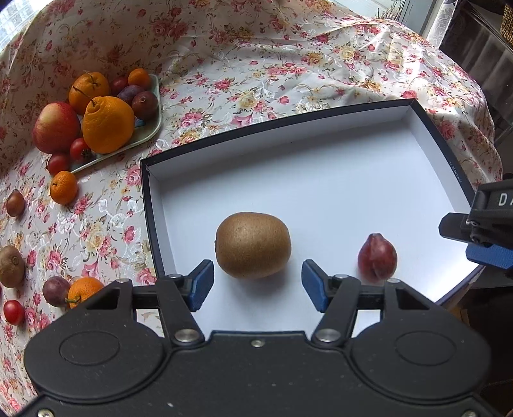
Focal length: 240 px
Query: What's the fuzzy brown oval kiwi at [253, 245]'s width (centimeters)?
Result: 5.4 centimeters
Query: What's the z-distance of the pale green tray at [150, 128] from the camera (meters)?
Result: 0.267 meters
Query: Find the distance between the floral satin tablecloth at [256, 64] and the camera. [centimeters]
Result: 32.1 centimeters
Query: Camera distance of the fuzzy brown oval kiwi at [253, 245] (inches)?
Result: 6.1 inches
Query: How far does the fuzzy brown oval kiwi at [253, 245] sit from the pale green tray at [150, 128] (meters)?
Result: 0.214 meters
